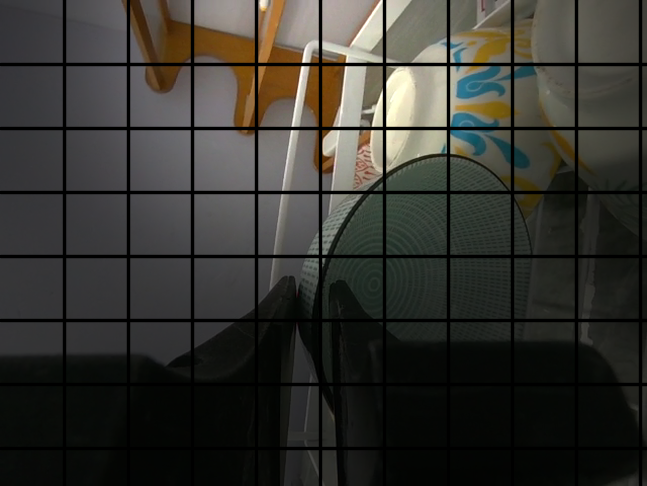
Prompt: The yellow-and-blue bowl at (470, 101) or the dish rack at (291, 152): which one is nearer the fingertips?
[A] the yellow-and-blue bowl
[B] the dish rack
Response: [A] the yellow-and-blue bowl

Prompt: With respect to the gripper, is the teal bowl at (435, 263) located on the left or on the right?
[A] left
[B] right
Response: [B] right

